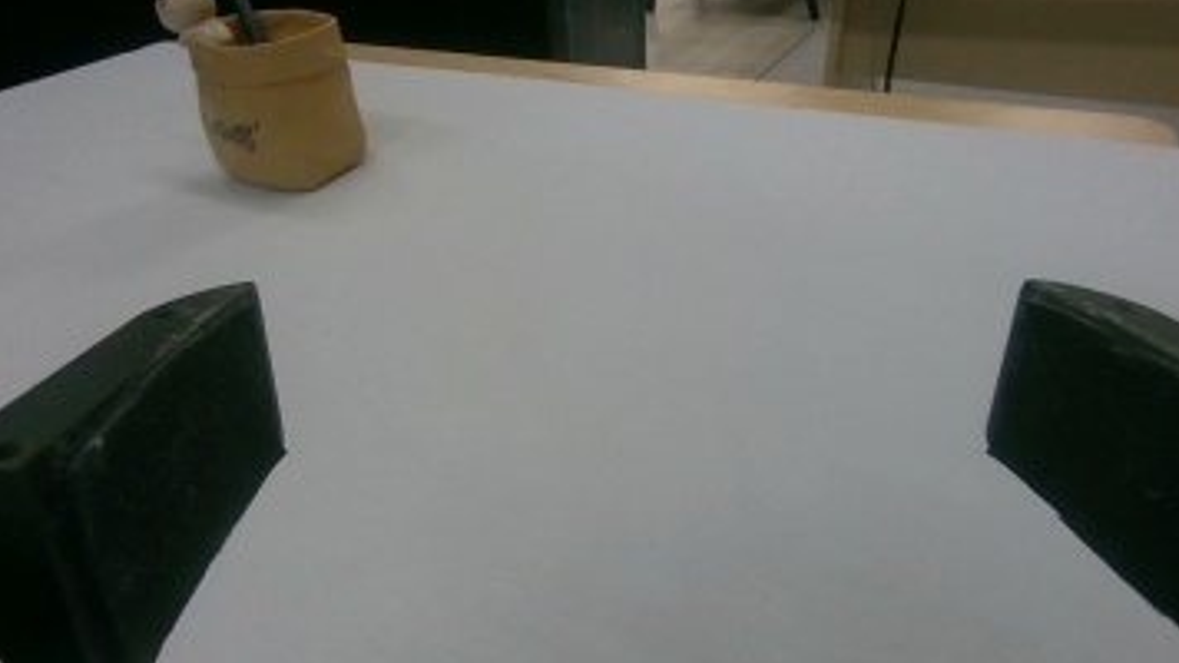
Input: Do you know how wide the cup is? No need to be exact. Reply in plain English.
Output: I'd put it at 8 centimetres.
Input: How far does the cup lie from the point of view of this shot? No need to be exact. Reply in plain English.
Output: The cup sits about 36 centimetres away.
